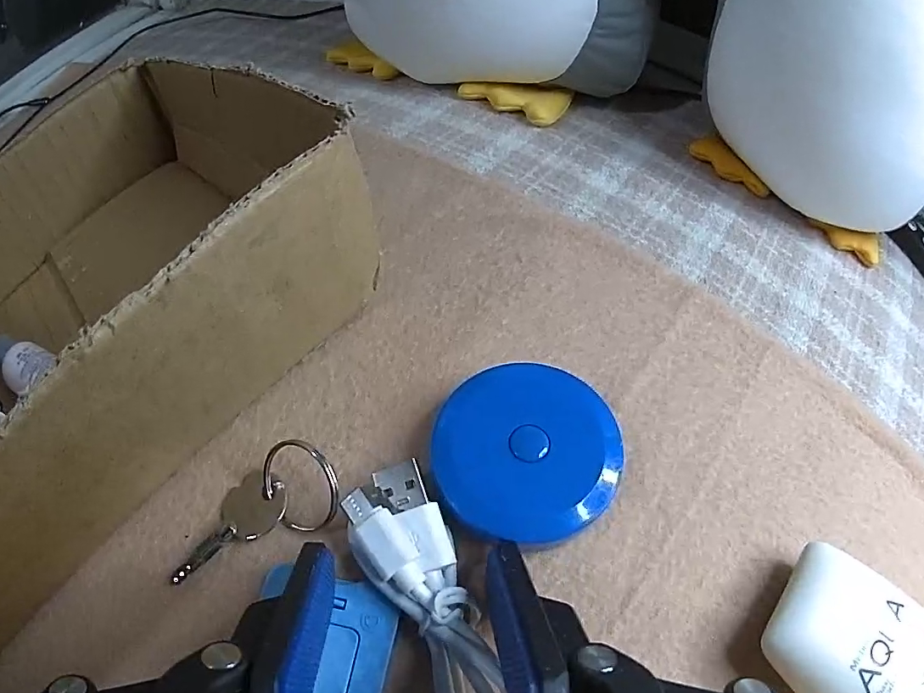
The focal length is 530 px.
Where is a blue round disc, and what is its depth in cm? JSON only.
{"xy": [525, 448], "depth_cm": 12.8}
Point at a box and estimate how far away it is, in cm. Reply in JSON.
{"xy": [182, 230], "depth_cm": 19.0}
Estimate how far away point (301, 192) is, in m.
0.109
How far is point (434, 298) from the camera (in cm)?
16.8
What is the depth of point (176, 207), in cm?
19.9
